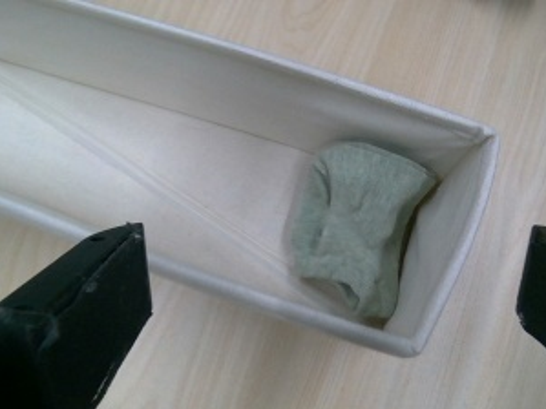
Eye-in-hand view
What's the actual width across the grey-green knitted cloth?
62 mm

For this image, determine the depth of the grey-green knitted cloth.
198 mm

